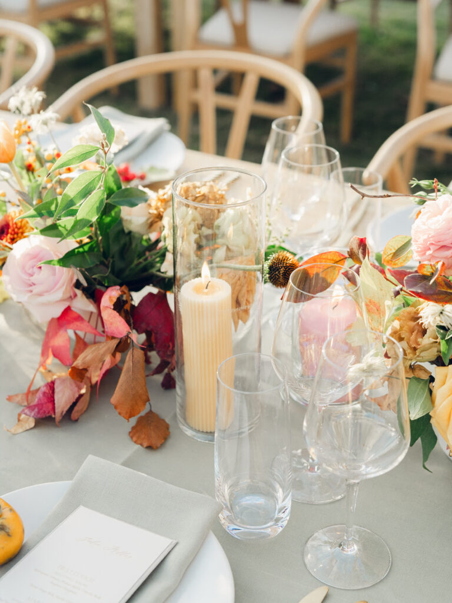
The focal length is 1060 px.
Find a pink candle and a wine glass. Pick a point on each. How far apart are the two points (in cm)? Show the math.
Pink candle: at (322, 325), depth ≈ 95.5 cm
Wine glass: at (356, 447), depth ≈ 87.6 cm
Offset across the image ≈ 10.0 cm
Depth offset = 95.5 - 87.6 = 7.9 cm
Straight-line distance = sqrt(offset across the image^2 + depth offset^2) = sqrt(10.0^2 + 7.9^2) = 12.7 cm
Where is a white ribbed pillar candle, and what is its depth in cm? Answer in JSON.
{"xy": [204, 345], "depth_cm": 103.1}
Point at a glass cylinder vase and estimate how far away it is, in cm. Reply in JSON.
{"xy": [215, 283], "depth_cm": 103.0}
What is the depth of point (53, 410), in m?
1.065
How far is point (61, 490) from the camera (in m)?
0.961
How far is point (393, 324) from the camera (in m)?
0.963
